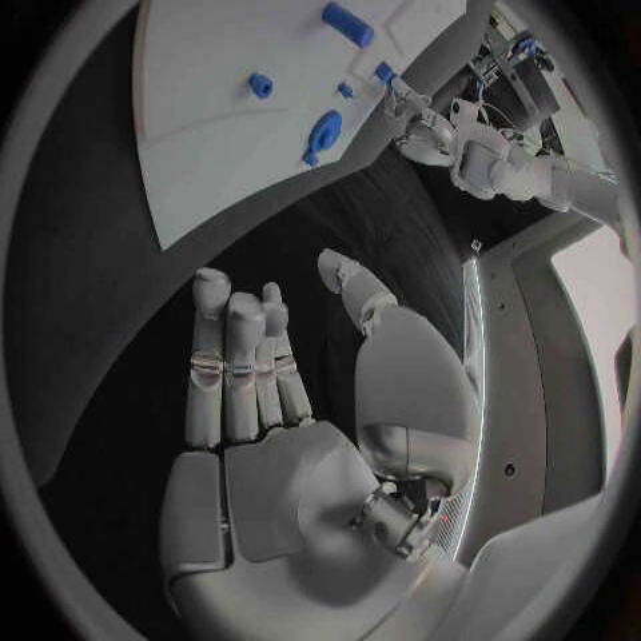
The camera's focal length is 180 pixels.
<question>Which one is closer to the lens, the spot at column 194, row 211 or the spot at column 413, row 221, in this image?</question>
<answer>The spot at column 194, row 211.</answer>
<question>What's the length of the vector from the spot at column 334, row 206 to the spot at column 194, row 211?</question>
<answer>0.876 m.</answer>
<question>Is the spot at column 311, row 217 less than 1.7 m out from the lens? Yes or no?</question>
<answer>Yes.</answer>
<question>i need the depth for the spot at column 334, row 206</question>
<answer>0.894 m.</answer>
